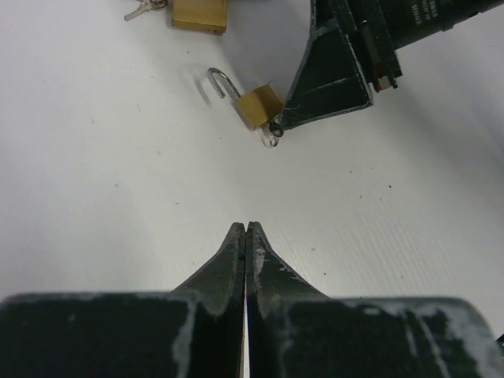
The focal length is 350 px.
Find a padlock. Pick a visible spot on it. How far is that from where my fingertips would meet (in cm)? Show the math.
Where the fingertips would meet: pixel (247, 229), depth ≈ 14.9 cm
Padlock: pixel (202, 11), depth ≈ 32.1 cm
Forward = object depth − fingertip depth = 32.1 − 14.9 = 17.2 cm
Right of the fingertips ≈ -4.4 cm
Down from the fingertips ≈ -18.0 cm
Straight-line distance = √(forward² + right² + down²) = √(17.2² + (-4.4)² + (-18.0)²) = 25.3 cm
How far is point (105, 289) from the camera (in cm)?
25.6
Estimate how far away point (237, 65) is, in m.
0.332
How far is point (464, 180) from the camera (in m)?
0.356
